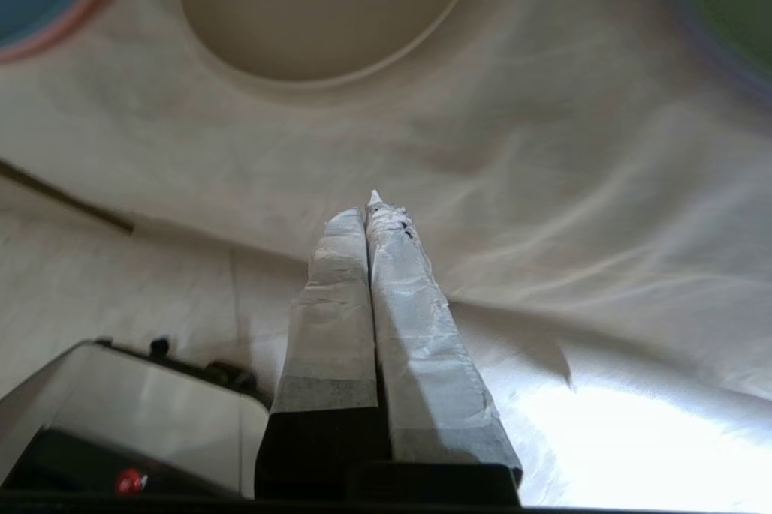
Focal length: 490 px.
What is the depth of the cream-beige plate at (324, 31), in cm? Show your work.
Real span ≈ 15.5 cm
Opposite edges: (192, 31), (432, 31)
Span in pixels = 432 - 192 = 240 px
Distance = focal length × real span / span in pixels = 490 × 15.5 / 240 = 31.6 cm
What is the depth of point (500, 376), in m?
0.666
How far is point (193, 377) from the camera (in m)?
0.528
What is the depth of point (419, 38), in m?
0.284
